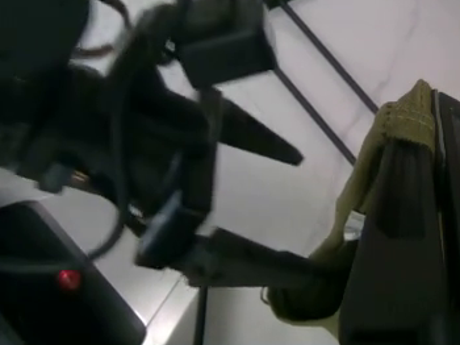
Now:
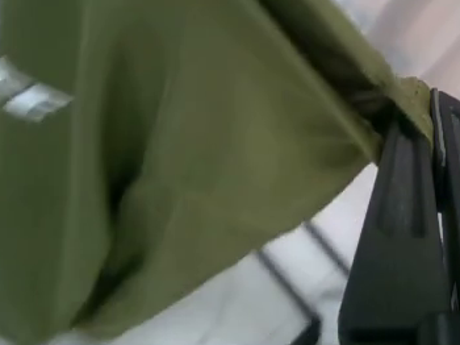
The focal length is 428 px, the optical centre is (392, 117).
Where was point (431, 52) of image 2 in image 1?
out of view
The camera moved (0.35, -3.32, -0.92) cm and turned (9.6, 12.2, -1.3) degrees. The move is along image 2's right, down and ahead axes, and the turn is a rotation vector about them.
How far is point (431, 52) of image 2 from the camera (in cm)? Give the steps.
Match in image 1: out of view, so can't triangulate
Depth ≈ 144.5 cm
